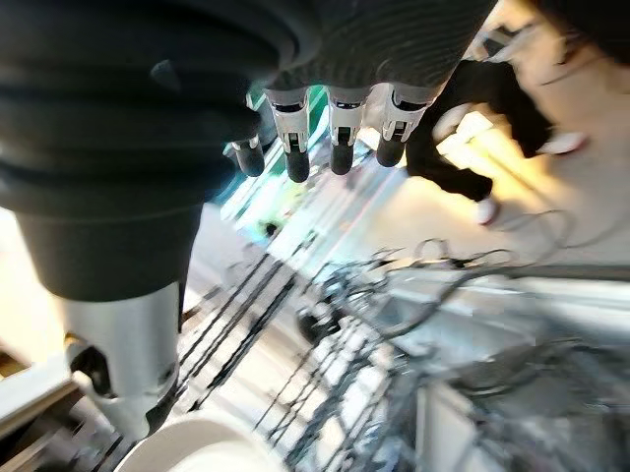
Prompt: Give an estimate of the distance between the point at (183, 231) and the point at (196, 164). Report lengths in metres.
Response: Approx. 0.018 m.

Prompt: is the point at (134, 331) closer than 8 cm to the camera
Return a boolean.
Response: False

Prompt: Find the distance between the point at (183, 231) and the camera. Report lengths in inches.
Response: Approx. 2.9 in.

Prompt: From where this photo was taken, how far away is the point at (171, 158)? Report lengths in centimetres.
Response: Approx. 5.9 cm.

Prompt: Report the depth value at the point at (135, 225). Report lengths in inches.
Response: Approx. 2.5 in.

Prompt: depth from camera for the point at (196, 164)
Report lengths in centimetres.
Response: Approx. 6.4 cm.

